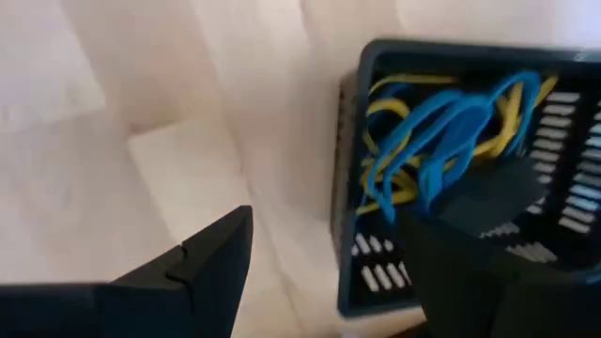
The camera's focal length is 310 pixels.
Prompt: How far off is the small black basket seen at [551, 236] from the hand's fingertips?
Response: 15.9 centimeters

